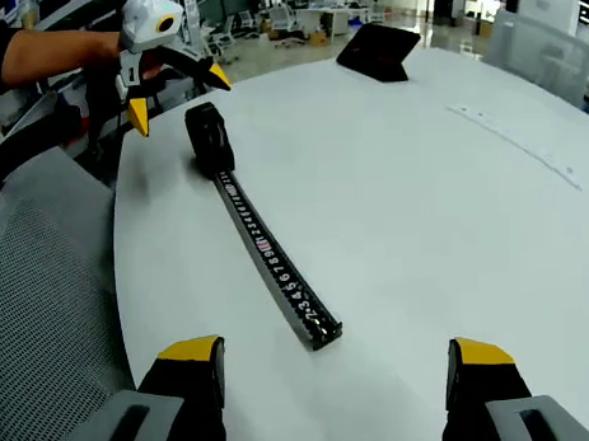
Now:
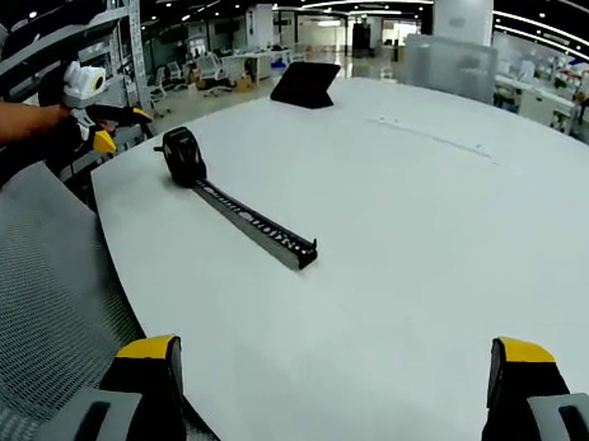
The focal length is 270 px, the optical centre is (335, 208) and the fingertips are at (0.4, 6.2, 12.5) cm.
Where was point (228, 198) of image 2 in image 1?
[249, 204]
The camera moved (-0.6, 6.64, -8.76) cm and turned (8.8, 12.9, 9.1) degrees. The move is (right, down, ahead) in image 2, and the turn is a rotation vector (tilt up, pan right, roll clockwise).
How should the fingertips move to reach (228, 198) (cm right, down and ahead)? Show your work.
Same point in image 1: (249, 204)
Lens distortion: small
Corrected for the turn = (249, 204) rotated by (-8.8, -12.9, -9.1) degrees = (178, 268)
Shift in y = 268 - 198 = 70 px
Pixels from centre = 268 - 208 = 60 px
Depth = (focal length · move down - pixels from centre · move ahead) / shift = (270 · 6.64 - 60 · (-8.76)) / 70 = (1792.8 - (-525.6)) / 70 = 2318.4 / 70 = 33.1 cm
Right of the camera ≈ -13.9 cm
Down from the camera ≈ -1.3 cm
From the fingertips = (right, down, depth) - fingertips = (-13.9, -1.3, 33.1) - (0.4, 6.2, 12.5) = (-14.3, -7.5, 20.6) cm
Between the fingers? no
